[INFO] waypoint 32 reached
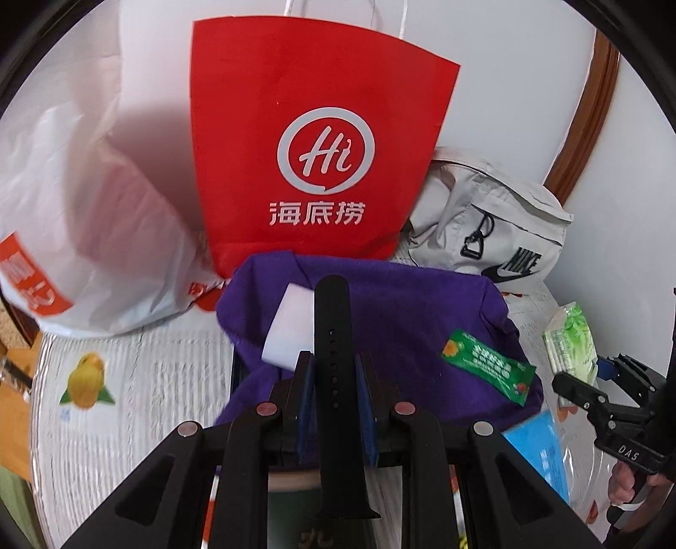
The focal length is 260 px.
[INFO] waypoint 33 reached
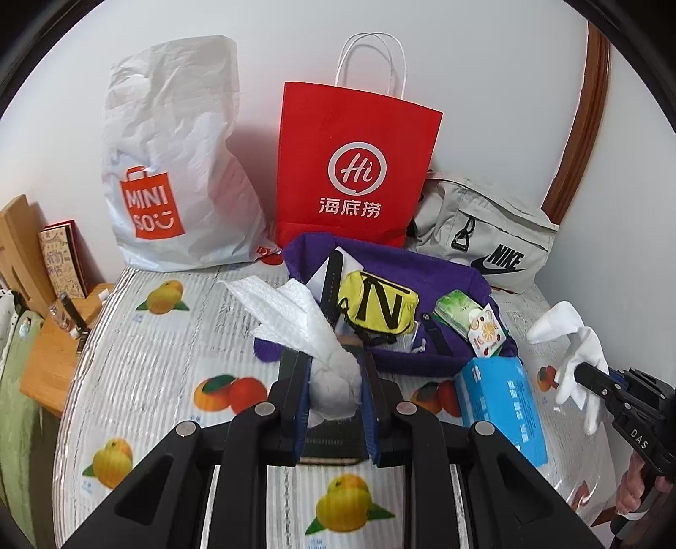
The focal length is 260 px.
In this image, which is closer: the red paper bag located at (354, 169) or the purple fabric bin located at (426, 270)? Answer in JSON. {"result": "red paper bag"}
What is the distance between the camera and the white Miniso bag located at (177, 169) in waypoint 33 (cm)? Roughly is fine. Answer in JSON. {"result_cm": 22}
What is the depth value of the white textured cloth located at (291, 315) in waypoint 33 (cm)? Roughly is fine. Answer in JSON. {"result_cm": 13}
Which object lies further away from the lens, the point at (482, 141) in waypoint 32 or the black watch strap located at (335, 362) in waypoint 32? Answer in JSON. {"result": "point at (482, 141) in waypoint 32"}
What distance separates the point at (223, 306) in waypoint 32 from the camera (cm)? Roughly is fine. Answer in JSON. {"result_cm": 22}
